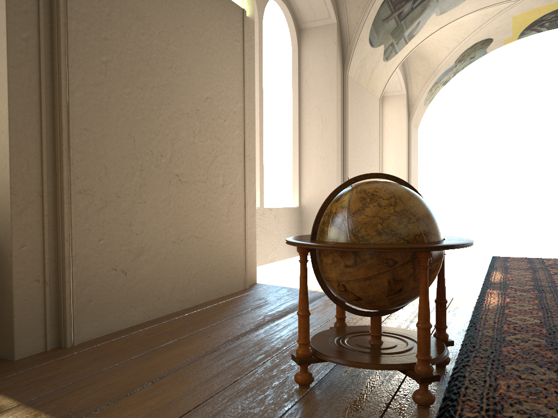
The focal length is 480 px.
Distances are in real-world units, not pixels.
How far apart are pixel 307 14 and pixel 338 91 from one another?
183 cm

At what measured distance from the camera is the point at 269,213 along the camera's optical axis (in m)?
9.83

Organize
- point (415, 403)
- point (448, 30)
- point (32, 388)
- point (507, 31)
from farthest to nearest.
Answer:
point (507, 31) > point (448, 30) > point (32, 388) > point (415, 403)

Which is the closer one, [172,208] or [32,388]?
[32,388]

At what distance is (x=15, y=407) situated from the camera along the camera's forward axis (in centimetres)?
293

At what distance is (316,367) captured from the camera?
143 inches

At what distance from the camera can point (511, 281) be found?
7.36 m

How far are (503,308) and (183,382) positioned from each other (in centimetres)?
382

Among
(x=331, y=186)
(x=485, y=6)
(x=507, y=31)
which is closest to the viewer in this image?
(x=331, y=186)

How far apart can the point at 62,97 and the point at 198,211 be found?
219cm

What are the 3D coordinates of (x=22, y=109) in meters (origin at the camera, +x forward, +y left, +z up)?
(3.86, 2.05, 0.87)

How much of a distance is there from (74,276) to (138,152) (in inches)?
56.2

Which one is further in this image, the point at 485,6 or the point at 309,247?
the point at 485,6

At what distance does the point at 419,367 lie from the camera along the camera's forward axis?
9.45 feet

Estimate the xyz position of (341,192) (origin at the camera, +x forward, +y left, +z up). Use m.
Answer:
(3.32, -0.43, 0.18)

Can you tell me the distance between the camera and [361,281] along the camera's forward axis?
9.99 ft

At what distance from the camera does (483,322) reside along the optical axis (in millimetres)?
4831

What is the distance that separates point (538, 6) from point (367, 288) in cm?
1598

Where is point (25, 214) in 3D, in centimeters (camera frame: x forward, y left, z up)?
(390, 204, 3)

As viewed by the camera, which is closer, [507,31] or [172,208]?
[172,208]

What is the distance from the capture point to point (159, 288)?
525cm

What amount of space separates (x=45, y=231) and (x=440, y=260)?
314cm

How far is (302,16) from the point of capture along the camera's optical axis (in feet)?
35.7
